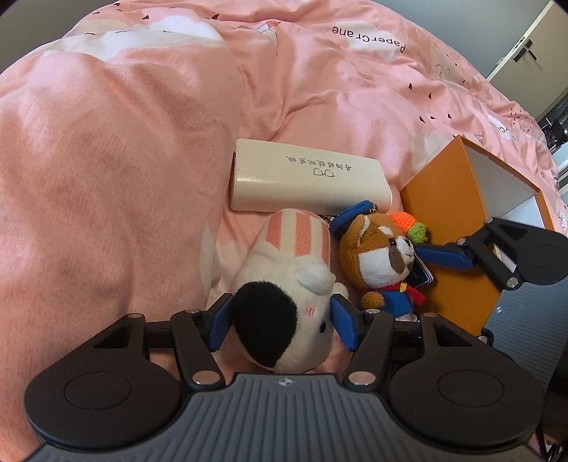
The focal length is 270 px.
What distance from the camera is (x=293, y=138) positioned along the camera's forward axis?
26.2 centimetres

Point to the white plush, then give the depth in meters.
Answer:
[284, 284], 0.139 meters

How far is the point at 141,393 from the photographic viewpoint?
0.162 ft

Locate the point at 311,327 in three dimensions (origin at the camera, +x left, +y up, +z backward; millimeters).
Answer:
(-14, -45, -131)

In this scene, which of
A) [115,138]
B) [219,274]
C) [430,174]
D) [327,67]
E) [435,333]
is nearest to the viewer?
[435,333]

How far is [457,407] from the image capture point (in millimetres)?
43

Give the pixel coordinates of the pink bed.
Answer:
(106, 160)

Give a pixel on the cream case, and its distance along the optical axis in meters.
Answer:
(305, 181), 0.224 meters

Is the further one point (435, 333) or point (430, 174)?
point (430, 174)

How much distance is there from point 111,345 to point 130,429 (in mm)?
44

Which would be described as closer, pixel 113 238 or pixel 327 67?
pixel 113 238

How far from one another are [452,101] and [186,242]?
0.612 m

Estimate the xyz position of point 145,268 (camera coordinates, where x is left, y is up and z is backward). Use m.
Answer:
(0.058, -0.012, -0.100)

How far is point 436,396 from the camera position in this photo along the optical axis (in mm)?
48

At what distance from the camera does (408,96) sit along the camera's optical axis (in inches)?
15.67

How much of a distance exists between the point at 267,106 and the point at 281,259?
18.5 cm

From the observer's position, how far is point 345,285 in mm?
210

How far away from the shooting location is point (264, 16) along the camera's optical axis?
0.362 meters

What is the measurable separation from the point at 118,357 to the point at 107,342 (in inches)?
0.64

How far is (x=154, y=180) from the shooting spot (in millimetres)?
114
